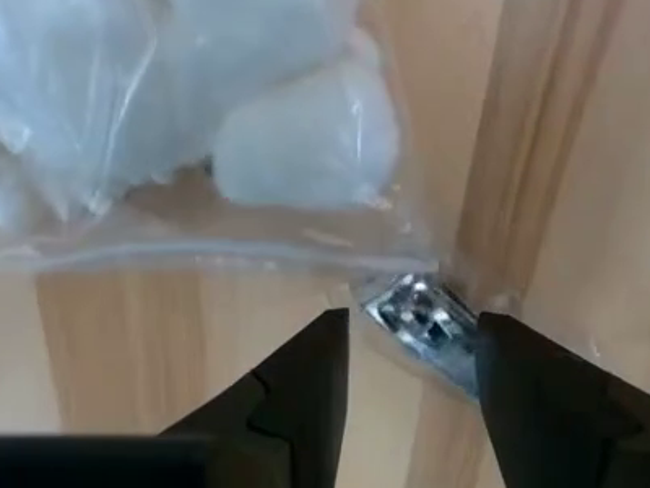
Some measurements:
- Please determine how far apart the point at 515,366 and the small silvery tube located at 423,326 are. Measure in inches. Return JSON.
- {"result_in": 1.4}
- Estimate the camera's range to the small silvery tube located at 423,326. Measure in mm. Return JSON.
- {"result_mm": 115}
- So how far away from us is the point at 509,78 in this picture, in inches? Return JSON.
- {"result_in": 3.7}
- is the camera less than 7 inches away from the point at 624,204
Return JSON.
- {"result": true}
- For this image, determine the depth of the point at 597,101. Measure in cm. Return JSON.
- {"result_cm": 9.5}
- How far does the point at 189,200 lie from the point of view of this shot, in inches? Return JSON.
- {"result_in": 4.0}
